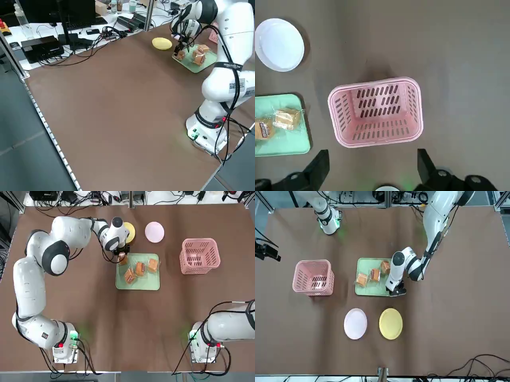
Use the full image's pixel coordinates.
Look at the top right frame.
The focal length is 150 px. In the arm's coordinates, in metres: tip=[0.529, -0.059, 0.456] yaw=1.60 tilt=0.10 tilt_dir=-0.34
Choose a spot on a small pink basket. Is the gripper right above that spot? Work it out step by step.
Small pink basket: pixel (374, 137)
Going straight down, the gripper lands at: (385, 85)
Error right in the picture: about -0.036 m
Error up in the picture: about -0.157 m
Picture right, in the arm's axes = (cos(yaw), sin(yaw)) = (cos(1.60), sin(1.60)) = (-0.029, 1.000)
Picture up, in the arm's axes = (-sin(yaw), cos(yaw)) = (-1.000, -0.029)
Move = error right * picture right + error up * picture up = -0.036 * (-0.029, 1.000) + (-0.157) * (-1.000, -0.029) = (0.158, -0.031) m
Goal = tip + move = (0.529, -0.059) + (0.158, -0.031) = (0.687, -0.090) m
Distance to move = sqrt(0.158^2 + (-0.031)^2) = 0.161 m
Lined up (within 0.02 m)? 0.161 >= 0.02, so no
